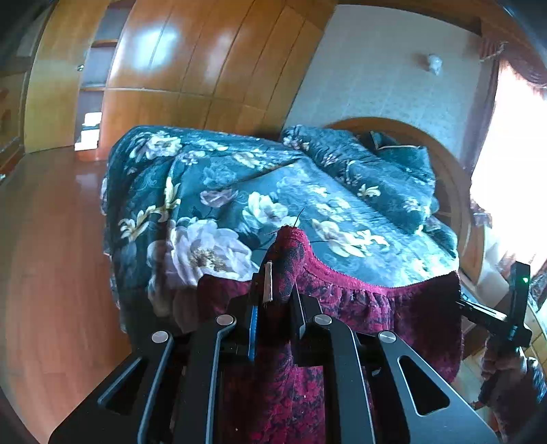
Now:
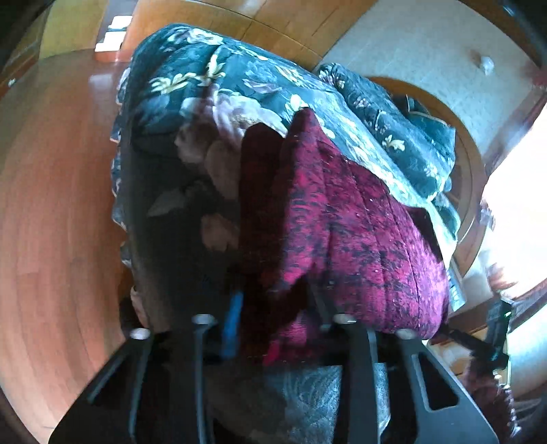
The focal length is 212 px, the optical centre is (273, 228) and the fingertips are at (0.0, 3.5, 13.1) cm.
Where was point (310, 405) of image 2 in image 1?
out of view
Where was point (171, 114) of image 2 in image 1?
[140, 265]
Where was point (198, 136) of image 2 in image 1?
[163, 288]
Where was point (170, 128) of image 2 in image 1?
[142, 282]
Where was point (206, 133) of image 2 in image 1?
[168, 284]
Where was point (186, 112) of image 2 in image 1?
[151, 261]
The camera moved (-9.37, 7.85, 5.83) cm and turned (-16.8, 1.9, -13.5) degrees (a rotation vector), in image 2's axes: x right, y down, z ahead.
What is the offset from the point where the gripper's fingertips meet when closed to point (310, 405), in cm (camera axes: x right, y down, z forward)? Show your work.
In image 1: out of view, so can't triangulate
Estimated depth ~ 12.2 cm
Right of the camera ~ 2.9 cm
Down from the camera ~ 14.2 cm
Offset = (right, down, depth) - fingertips = (2.9, 14.2, 12.2) - (0.0, 3.5, 13.1) = (2.9, 10.7, -0.9) cm
If I closed now, would that point be between the fingertips? no
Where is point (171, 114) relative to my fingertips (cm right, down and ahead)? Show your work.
In image 1: (140, 265)
Lens distortion: too large to triangulate
Estimated depth ~ 24.0 cm
Right of the camera ~ -14.4 cm
Down from the camera ~ -16.0 cm
Offset = (right, down, depth) - fingertips = (-14.4, -16.0, 24.0) - (0.0, 3.5, 13.1) = (-14.4, -19.5, 10.9) cm
If I closed now, would that point be between the fingertips? no
